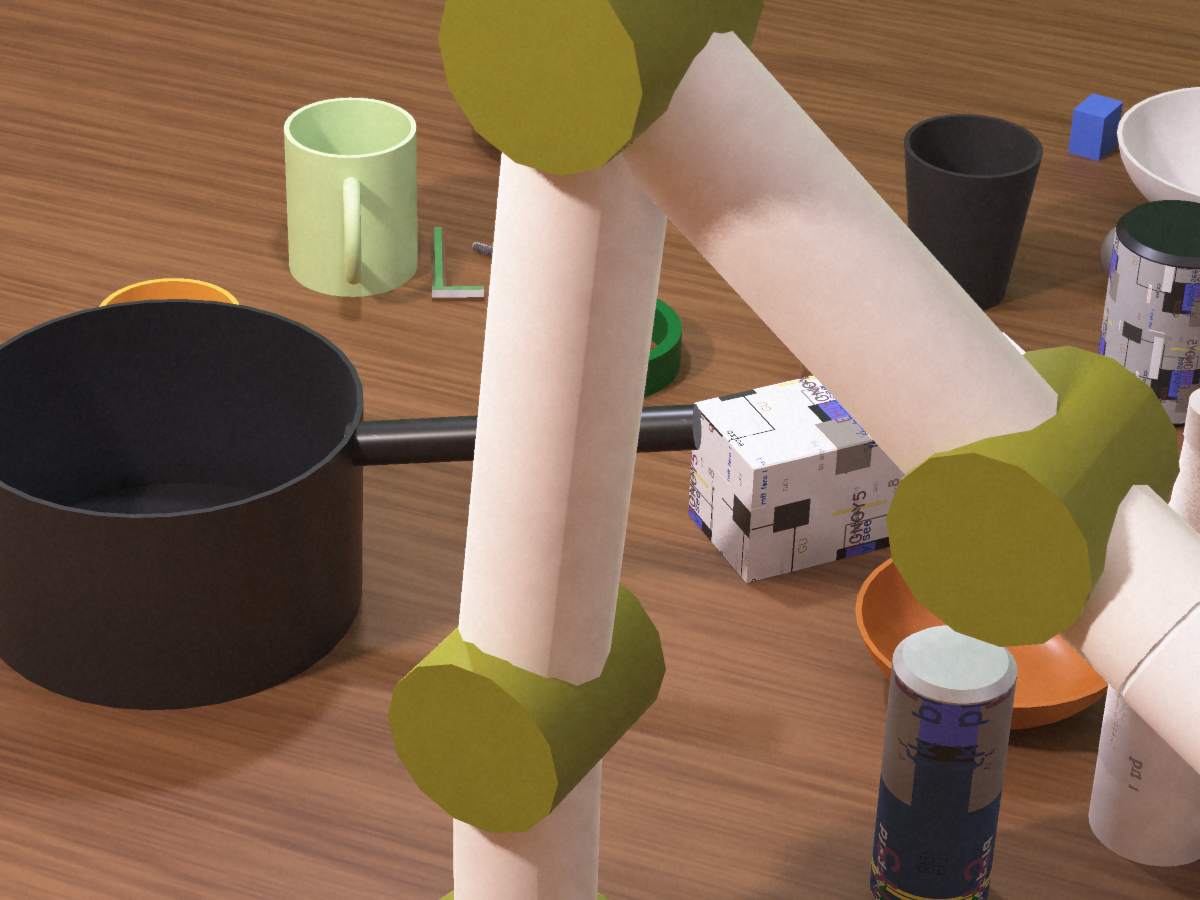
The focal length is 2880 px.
The real-world distance between the hex key seen at (440, 274) and the cup seen at (971, 196) is approximately 0.32 m.
The distance from the camera to the block seen at (1095, 127) is 1.89 m.
The cup seen at (971, 196) is at a depth of 1.68 m.
The camera is separated from the point at (950, 667) by 1.22 m.
